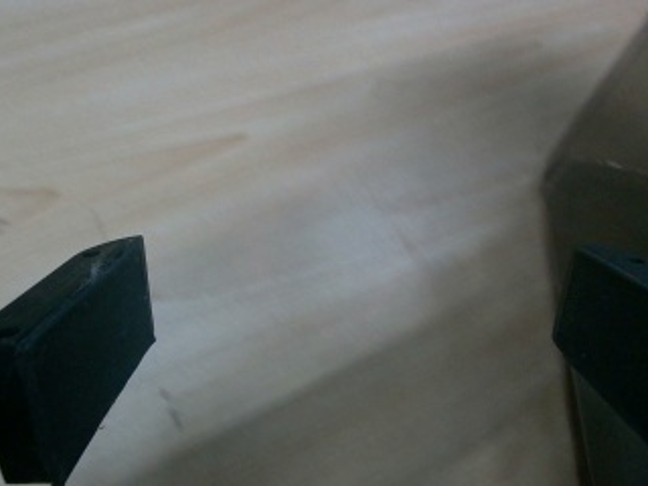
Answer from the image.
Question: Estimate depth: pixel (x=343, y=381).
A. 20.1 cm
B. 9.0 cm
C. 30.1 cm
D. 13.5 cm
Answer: D

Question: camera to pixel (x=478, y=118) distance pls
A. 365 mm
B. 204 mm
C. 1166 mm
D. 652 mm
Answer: B

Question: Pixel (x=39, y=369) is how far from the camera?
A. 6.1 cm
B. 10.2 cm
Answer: A

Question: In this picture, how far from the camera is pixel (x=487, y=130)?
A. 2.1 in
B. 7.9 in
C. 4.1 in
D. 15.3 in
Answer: B

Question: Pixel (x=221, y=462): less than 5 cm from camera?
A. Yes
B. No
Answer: B

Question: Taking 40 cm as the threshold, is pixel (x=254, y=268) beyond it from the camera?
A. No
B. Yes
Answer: A

